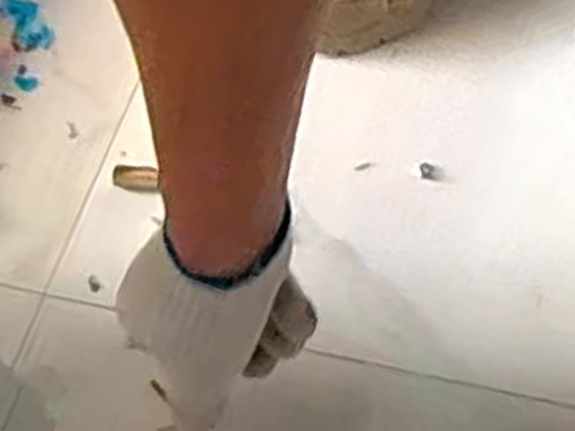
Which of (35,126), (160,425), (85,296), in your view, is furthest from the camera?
(35,126)

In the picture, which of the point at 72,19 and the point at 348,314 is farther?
the point at 72,19

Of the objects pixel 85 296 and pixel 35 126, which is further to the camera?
pixel 35 126

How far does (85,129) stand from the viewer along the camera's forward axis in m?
0.684

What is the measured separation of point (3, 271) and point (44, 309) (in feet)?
0.145

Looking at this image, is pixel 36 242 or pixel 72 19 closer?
pixel 36 242

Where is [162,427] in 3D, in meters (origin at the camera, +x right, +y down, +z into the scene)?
(-0.075, 0.127, 0.560)

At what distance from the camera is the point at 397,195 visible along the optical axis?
64.5cm

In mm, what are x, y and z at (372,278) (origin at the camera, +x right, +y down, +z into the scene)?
(57, 42, 622)

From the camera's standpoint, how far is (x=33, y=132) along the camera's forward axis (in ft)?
2.266

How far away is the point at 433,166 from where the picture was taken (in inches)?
25.69

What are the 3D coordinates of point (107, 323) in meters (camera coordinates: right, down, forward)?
(-0.116, 0.070, 0.605)

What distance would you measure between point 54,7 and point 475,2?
33.4 cm

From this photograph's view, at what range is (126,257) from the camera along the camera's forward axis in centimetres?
62.8

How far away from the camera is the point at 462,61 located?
0.676 meters

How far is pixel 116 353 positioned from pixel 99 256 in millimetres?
74

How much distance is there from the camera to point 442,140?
659mm

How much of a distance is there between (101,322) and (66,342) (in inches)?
0.97

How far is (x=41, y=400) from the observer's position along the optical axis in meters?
0.586

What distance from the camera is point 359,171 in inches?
25.70

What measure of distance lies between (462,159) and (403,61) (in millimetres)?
85

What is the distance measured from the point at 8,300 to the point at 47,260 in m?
0.036

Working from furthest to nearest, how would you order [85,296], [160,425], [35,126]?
[35,126] > [85,296] > [160,425]
